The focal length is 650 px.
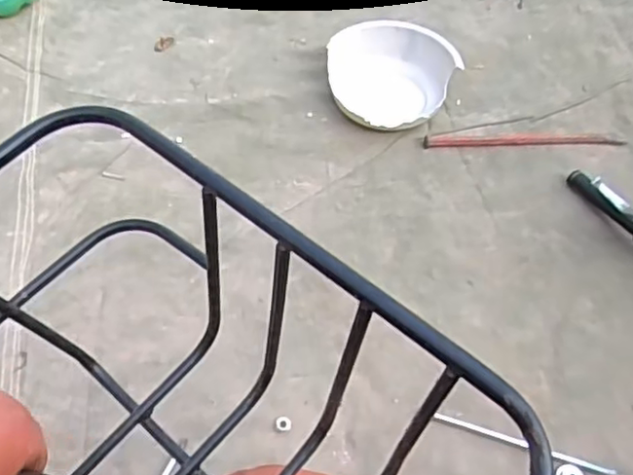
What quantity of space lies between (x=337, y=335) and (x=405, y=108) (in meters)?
0.35

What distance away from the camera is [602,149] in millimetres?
898

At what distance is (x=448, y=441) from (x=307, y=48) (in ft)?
1.97

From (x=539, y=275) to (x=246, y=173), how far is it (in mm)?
400

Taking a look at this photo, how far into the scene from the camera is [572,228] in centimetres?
83.2

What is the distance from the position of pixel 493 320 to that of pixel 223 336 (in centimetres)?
31.5

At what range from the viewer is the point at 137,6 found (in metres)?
1.02

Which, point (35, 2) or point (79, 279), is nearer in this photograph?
point (79, 279)

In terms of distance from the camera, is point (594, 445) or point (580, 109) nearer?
point (594, 445)

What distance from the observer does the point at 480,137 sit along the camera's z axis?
0.90m

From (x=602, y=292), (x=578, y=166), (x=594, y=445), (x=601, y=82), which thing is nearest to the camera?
(x=594, y=445)

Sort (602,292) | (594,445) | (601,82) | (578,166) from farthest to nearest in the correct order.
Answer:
1. (601,82)
2. (578,166)
3. (602,292)
4. (594,445)

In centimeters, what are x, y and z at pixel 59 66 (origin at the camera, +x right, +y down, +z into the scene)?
(-38.0, -25.3, 95.7)

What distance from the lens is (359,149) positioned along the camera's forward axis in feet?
2.90

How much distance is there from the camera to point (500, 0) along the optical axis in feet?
3.47

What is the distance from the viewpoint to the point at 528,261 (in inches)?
31.79

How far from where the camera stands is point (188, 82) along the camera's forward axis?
946mm

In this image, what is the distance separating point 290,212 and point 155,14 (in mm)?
432

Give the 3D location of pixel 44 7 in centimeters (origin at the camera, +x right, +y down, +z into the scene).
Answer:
(-42.9, -36.3, 101.7)

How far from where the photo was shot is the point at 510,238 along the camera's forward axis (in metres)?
0.83

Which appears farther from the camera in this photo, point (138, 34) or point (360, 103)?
point (138, 34)

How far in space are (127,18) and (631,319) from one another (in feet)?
2.75

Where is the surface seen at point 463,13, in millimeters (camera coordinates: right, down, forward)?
(237, -362, 1042)
